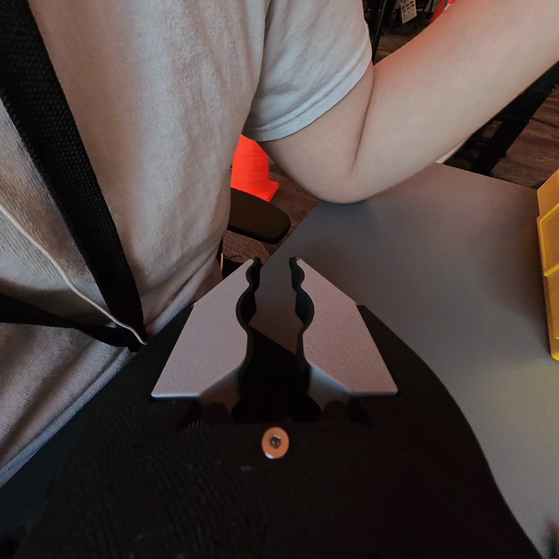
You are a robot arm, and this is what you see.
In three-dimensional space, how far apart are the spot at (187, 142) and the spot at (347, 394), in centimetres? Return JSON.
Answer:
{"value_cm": 14.7}
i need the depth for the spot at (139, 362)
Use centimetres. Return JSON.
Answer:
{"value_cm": 7.2}
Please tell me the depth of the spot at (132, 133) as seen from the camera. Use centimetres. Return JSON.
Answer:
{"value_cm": 11.4}
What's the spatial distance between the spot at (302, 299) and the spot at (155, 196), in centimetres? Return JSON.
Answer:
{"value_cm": 10.1}
